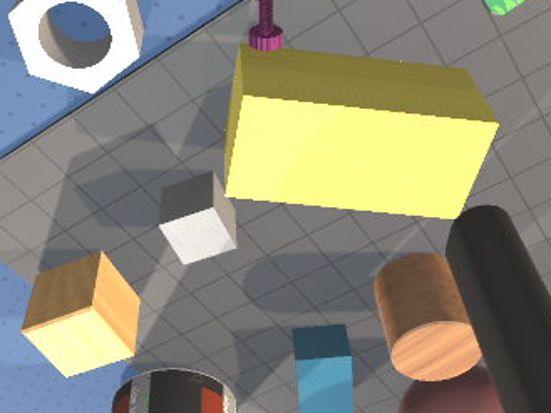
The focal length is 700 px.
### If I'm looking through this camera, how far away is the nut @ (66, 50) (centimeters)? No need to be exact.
24 cm

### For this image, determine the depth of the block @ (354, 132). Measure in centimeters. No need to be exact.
23 cm

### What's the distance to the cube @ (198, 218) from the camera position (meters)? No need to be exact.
0.27 m

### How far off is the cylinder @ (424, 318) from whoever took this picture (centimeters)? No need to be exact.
29 cm

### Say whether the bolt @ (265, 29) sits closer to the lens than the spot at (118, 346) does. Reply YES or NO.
YES

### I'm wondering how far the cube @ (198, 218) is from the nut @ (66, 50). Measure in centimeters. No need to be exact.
8 cm

